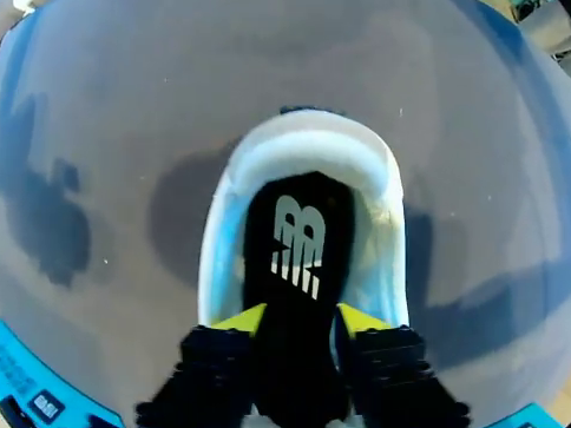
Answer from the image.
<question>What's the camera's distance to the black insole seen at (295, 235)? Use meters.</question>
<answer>About 0.134 m</answer>
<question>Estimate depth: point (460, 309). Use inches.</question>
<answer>About 7.1 in</answer>
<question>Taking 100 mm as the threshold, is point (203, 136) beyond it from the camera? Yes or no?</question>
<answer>Yes</answer>
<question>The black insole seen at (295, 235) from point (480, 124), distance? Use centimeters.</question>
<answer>About 20.3 cm</answer>
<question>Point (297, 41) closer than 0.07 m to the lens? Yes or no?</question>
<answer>No</answer>
